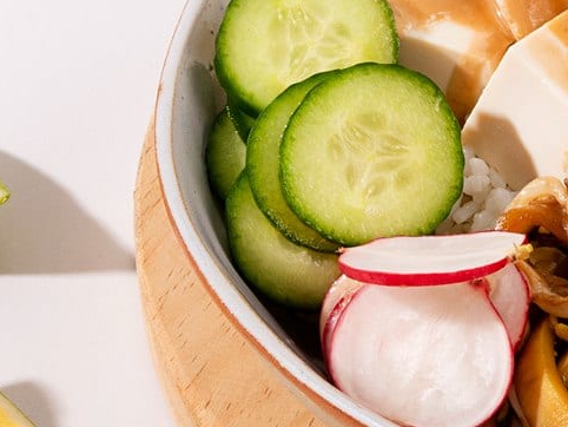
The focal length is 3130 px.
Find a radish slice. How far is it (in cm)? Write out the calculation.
Location: (422, 356)
Opposite edges: (329, 333), (512, 378)
Size in the image = √((512 − 329)² + (378 − 333)²) = 188 px
Actual size ≈ 3.5 cm
Distance from the camera = focal length × actual size / size in the image = 3130 × 3.5 / 188 = 58.3 cm
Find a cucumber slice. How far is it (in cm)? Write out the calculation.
Location: (371, 155)
Opposite edges: (282, 189), (456, 125)
Size in the image = √((456 − 282)² + (189 − 125)²) = 185 px
Actual size ≈ 3.6 cm
Distance from the camera = focal length × actual size / size in the image = 3130 × 3.6 / 185 = 60.9 cm
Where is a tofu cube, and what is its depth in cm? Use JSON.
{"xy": [555, 102], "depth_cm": 62.2}
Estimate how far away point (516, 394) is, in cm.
59.1
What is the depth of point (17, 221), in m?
0.687
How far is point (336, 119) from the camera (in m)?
0.605
